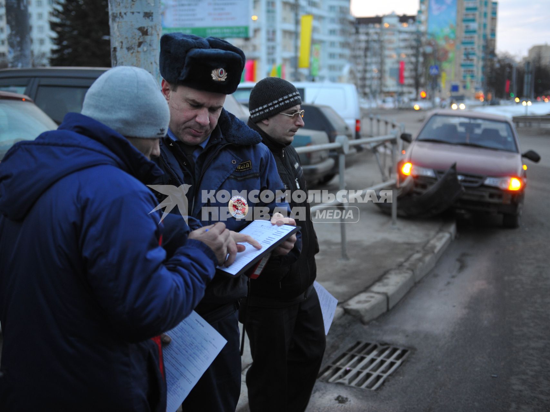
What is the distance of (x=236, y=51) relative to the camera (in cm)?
208

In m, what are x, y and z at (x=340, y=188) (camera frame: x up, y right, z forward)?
(0.19, 0.74, 6.01)

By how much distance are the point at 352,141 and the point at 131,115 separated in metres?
4.93

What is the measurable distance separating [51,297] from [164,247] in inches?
16.3

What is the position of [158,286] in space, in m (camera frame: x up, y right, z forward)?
(-0.21, -0.31, 1.39)

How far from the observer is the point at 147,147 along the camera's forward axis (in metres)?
1.55

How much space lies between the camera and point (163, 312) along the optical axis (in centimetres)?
140

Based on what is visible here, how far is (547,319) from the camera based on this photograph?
184 inches

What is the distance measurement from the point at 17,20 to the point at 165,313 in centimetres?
877

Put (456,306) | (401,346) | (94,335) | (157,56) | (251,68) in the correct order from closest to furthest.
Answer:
(94,335), (157,56), (401,346), (456,306), (251,68)

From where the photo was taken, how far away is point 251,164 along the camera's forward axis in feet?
7.17

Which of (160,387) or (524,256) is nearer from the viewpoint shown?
(160,387)

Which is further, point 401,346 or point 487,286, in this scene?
point 487,286

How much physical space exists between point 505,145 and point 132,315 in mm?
8636

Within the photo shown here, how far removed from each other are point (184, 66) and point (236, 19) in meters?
22.8

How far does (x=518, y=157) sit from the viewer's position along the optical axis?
8.38 meters

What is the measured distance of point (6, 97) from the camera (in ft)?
14.5

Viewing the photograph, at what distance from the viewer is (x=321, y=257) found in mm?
6136

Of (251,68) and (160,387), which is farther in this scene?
(251,68)

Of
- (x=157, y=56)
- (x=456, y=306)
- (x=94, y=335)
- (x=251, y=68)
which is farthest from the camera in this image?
(x=251, y=68)

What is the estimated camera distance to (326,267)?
18.9ft

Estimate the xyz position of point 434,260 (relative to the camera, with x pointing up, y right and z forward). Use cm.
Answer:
(-66, 192, 642)

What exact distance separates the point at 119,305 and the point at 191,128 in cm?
92
